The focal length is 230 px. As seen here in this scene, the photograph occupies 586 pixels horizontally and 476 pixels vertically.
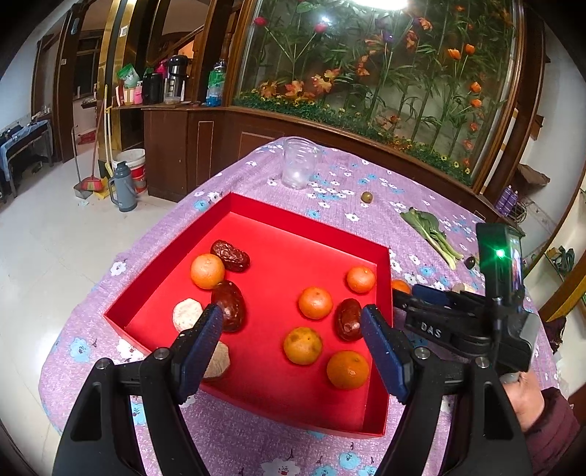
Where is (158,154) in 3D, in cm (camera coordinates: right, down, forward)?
(-94.8, -65.3, 129.9)

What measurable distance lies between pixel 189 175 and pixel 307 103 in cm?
92.0

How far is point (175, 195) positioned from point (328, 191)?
4.693 ft

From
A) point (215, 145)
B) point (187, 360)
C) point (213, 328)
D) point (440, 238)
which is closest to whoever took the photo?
point (187, 360)

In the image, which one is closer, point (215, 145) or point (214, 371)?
point (214, 371)

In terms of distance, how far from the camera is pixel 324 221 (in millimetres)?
356

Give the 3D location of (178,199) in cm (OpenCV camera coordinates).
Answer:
(-84.9, -35.0, 150.6)

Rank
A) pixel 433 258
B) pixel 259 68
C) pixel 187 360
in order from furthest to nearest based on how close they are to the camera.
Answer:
pixel 259 68 → pixel 433 258 → pixel 187 360

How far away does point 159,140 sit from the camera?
123.0cm

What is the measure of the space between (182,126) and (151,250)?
130.9cm

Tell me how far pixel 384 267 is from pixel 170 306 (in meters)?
0.25

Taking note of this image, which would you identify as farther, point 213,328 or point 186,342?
point 213,328

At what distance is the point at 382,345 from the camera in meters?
0.08

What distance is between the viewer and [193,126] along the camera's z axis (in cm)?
117.3

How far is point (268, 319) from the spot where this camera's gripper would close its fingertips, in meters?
0.08

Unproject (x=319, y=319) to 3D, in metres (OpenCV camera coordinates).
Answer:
(0.027, 0.073, 0.216)

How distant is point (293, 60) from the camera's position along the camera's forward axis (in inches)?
39.67

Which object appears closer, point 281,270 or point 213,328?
point 213,328

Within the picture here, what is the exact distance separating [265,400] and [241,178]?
351 millimetres

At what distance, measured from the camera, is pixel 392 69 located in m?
0.92

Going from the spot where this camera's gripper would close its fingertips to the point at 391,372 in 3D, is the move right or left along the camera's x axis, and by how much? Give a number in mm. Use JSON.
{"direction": "right", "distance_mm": 38}

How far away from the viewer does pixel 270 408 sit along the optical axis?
141mm

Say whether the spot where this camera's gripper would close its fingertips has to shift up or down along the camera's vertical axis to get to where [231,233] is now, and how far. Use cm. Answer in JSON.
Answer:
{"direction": "up", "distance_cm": 5.2}

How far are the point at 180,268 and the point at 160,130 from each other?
1.46 meters

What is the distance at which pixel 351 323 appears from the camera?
19.2 centimetres

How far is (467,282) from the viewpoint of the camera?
31.9cm

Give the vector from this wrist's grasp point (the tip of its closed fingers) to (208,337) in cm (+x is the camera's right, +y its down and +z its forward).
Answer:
(-3.7, 0.6, -4.1)
